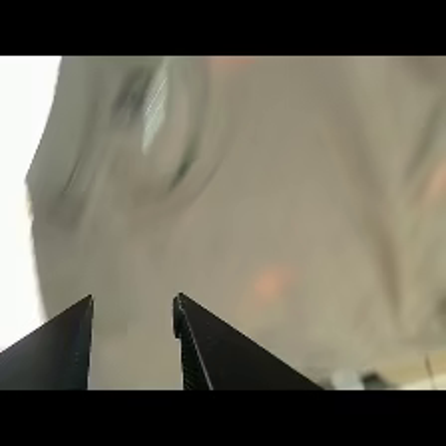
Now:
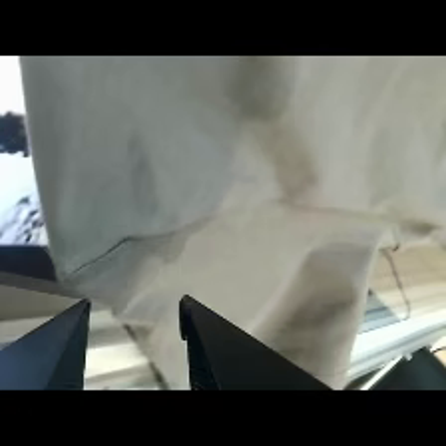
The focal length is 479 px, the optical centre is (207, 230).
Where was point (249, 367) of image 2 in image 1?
on the gripper
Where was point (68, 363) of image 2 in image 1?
on the gripper
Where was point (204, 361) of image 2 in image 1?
on the gripper
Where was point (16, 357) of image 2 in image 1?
on the gripper
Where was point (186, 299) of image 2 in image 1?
on the gripper
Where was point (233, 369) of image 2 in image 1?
on the gripper
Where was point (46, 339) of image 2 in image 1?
on the gripper
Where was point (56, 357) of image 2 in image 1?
on the gripper
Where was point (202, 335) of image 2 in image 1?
on the gripper
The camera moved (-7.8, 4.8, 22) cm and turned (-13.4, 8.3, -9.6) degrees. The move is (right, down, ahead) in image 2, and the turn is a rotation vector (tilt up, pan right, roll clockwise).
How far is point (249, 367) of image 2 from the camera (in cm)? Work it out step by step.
In image 1: it moves with the camera, so can't triangulate
Estimated depth ≈ 10.9 cm
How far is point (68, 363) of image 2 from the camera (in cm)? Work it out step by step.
In image 1: it moves with the camera, so can't triangulate
Estimated depth ≈ 13.1 cm
